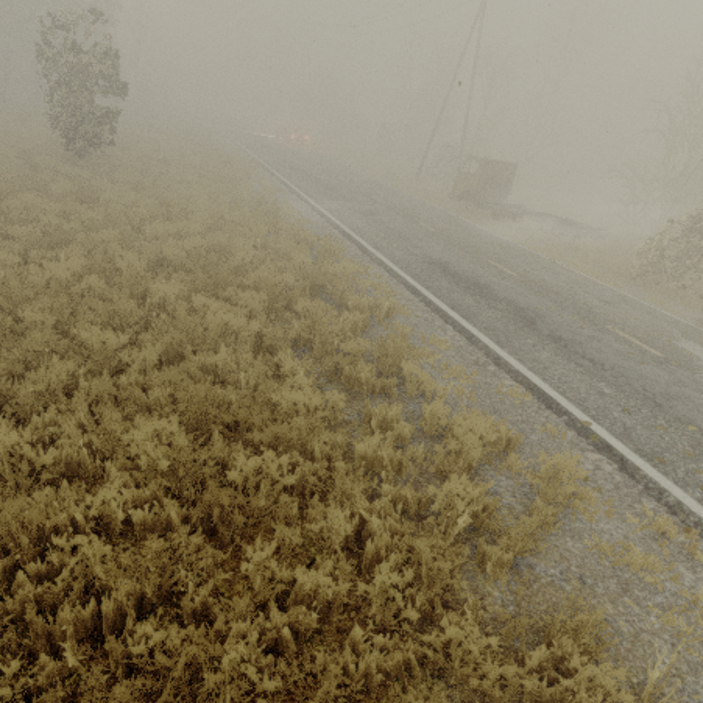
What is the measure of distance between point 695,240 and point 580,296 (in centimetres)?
541

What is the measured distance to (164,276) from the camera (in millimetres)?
10165

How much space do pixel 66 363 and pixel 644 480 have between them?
24.4 feet

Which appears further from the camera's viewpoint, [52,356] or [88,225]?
[88,225]

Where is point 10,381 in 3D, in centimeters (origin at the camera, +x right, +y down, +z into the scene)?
(-398, 35, 553)

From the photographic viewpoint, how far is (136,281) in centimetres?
885

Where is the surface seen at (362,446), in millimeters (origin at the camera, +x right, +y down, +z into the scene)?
(115, 1115, 5706)

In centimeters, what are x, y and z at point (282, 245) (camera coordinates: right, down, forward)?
(-170, -250, 1233)

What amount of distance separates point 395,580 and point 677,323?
41.6 feet

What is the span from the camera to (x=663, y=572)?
5.07 meters

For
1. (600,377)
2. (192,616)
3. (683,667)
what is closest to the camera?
(192,616)

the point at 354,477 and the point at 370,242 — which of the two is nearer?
the point at 354,477

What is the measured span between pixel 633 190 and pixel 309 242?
17.6m

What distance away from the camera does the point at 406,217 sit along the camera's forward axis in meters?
20.5

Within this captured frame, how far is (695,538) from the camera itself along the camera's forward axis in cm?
555

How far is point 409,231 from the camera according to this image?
59.0ft

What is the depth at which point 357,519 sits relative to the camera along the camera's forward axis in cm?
464

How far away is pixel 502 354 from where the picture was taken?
9328 millimetres

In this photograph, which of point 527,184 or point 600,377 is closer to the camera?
point 600,377

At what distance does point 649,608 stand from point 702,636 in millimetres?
434

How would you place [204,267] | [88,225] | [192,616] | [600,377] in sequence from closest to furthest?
[192,616] < [600,377] < [204,267] < [88,225]
